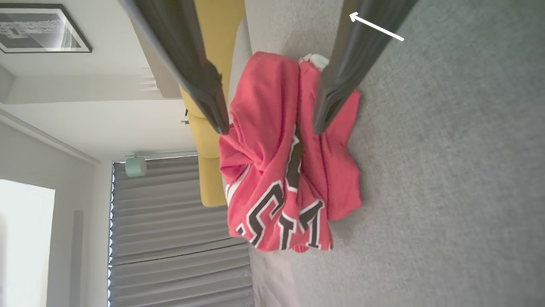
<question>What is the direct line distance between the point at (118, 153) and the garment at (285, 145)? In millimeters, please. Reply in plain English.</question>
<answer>Around 3085 millimeters.</answer>
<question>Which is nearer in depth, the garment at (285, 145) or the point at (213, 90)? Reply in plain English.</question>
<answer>It's the point at (213, 90).</answer>
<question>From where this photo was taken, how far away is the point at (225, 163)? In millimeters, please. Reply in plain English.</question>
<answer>Maybe 190 millimeters.</answer>
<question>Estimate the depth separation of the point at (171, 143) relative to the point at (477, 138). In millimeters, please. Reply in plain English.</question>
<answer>Roughly 2413 millimeters.</answer>
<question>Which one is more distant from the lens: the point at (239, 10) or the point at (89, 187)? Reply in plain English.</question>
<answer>I think the point at (89, 187).</answer>
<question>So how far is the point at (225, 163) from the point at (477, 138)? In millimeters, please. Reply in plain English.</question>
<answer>Just about 169 millimeters.</answer>
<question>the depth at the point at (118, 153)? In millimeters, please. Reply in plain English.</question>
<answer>I'd estimate 2544 millimeters.</answer>
